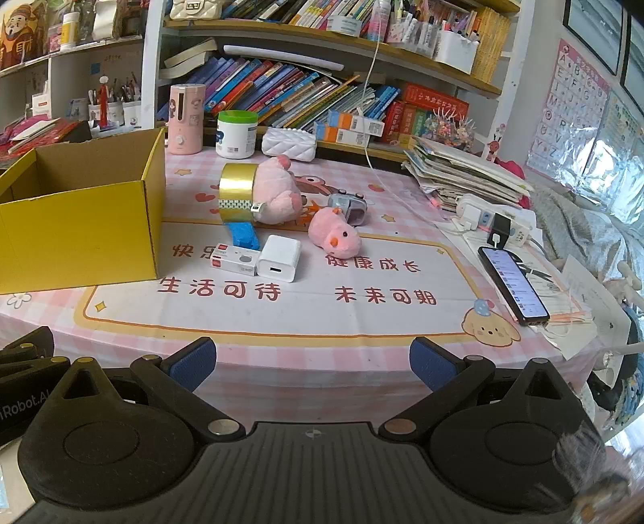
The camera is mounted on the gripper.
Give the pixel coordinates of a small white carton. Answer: x=236, y=260
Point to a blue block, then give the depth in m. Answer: x=243, y=236, 0.360 metres
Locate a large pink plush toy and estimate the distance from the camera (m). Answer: x=278, y=193, 0.356 metres
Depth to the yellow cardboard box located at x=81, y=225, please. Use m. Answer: 0.227 metres
